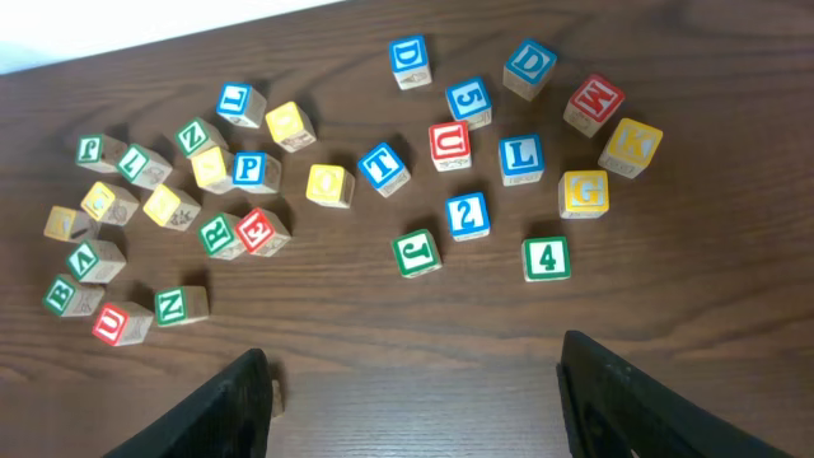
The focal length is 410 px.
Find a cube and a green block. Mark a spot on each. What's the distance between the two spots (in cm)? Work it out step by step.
Cube: pixel (532, 61), depth: about 32.8 cm
Green block: pixel (547, 261), depth: about 30.0 cm
Offset in the image plane: about 15.7 cm
Depth offset = 32.8 - 30.0 = 2.8 cm
Straight-line distance = sqrt(offset in the image plane^2 + depth offset^2) = sqrt(15.7^2 + 2.8^2) = 15.9 cm
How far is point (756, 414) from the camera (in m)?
0.28
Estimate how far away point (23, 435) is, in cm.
39.8
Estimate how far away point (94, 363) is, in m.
0.40
